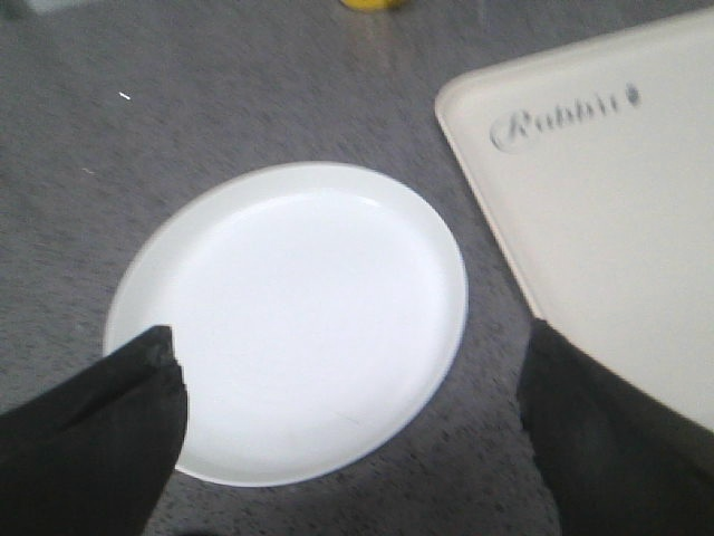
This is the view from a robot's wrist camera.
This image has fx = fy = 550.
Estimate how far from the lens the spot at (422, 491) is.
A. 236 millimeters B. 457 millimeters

A. 236 millimeters

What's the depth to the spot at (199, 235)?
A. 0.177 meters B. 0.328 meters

B. 0.328 meters

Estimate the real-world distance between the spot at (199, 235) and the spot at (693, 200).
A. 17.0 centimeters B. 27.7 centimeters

B. 27.7 centimeters

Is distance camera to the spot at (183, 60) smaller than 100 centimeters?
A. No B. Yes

B. Yes

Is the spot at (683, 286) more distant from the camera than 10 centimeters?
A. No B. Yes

B. Yes

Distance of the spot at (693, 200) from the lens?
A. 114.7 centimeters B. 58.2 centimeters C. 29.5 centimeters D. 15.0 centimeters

C. 29.5 centimeters

